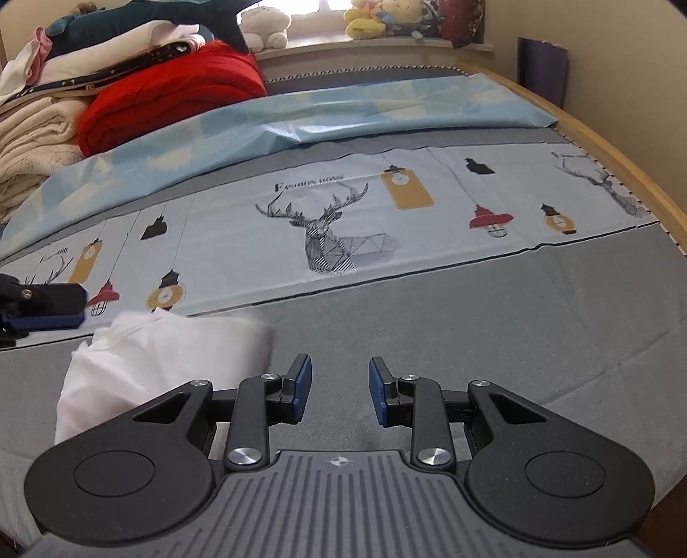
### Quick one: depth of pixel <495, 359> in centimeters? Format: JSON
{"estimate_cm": 29.6}

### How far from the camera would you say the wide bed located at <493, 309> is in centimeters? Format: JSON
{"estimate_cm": 33.7}

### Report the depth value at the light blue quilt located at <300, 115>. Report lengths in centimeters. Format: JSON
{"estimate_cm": 71.9}

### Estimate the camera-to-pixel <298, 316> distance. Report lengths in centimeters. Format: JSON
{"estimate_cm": 35.8}

